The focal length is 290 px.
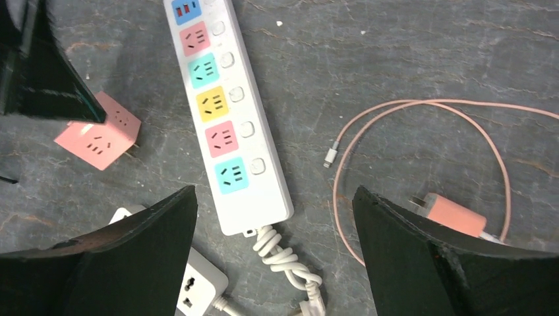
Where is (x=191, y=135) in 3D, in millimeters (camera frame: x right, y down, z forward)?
(-109, -30, 358)

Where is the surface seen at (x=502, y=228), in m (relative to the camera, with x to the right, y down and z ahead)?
(0.213, 0.066, 0.268)

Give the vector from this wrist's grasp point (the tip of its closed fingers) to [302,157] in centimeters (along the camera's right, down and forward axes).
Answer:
(2.9, -1.9, 17.1)

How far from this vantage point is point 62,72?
0.243 meters

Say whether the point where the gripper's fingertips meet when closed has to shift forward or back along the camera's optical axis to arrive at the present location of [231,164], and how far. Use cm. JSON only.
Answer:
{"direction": "forward", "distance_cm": 15.9}

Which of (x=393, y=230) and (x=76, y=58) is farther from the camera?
(x=76, y=58)

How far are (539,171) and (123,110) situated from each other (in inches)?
17.54

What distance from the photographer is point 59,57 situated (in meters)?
0.236

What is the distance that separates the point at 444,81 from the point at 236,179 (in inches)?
9.37

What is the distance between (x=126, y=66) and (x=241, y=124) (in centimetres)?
21.0

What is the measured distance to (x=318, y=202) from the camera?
1.025ft

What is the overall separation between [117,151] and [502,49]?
0.425 metres

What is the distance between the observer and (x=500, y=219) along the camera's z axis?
26.9cm

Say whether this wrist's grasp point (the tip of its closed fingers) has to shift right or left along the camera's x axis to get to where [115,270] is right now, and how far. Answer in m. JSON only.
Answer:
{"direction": "left", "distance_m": 0.041}

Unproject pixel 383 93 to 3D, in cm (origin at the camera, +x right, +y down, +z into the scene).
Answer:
(11.3, -7.0, 30.3)

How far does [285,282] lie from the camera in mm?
315

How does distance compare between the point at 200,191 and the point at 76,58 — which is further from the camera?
the point at 76,58

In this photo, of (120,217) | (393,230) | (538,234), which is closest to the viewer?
(393,230)

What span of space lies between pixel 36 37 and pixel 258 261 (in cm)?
28.8

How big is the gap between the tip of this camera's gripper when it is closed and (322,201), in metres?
0.172

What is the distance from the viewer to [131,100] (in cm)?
38.5

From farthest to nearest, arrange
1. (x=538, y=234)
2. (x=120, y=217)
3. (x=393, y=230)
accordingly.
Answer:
(x=120, y=217), (x=538, y=234), (x=393, y=230)

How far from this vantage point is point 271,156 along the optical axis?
0.979 feet

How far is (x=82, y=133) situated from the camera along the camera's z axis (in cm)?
31.1

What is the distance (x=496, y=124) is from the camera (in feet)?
0.901

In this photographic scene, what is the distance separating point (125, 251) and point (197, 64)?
0.289 meters

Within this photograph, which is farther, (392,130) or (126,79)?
(126,79)
